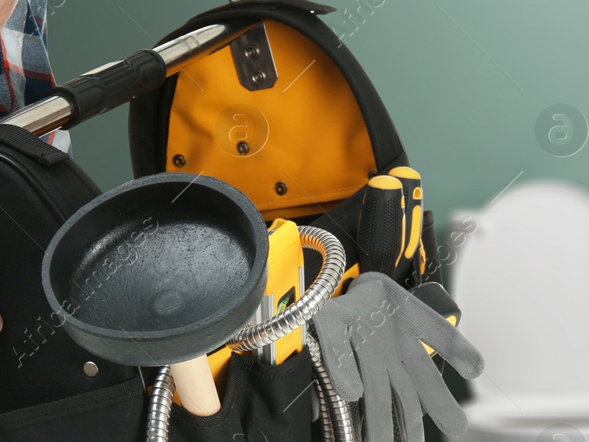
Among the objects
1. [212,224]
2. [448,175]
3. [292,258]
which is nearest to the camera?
[212,224]

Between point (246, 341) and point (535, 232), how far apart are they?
1.49m

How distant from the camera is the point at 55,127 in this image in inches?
19.4

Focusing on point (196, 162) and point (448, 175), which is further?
point (448, 175)

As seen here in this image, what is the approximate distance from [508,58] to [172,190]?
65.7 inches

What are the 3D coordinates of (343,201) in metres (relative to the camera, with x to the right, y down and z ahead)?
(0.03, -0.01, 0.60)

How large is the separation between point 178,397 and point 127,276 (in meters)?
0.08

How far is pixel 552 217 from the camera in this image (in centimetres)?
184

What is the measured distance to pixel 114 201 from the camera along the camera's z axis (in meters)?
0.41

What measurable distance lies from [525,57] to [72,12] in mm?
963

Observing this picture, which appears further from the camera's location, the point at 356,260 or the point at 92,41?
the point at 92,41

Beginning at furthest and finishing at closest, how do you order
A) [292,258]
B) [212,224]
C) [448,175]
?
[448,175]
[292,258]
[212,224]

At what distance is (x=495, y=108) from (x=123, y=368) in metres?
1.64

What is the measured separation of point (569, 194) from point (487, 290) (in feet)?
0.84

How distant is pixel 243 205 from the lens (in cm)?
39

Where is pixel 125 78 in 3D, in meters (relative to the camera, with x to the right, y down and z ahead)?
(-0.09, -0.08, 0.53)

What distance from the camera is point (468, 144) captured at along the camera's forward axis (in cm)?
197

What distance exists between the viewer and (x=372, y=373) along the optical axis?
0.50 meters

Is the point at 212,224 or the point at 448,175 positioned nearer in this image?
the point at 212,224

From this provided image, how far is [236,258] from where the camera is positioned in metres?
0.39

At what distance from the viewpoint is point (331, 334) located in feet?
1.60

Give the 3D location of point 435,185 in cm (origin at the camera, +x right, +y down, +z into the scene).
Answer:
(31, -8, 199)

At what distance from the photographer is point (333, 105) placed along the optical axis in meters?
0.61
